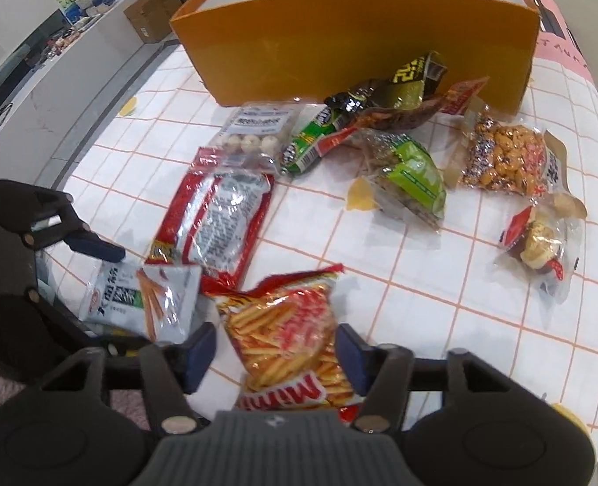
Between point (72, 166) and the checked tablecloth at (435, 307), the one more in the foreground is the checked tablecloth at (435, 307).
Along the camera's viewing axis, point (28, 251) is 6 inches out.
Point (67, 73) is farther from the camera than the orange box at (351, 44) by 34 inches.
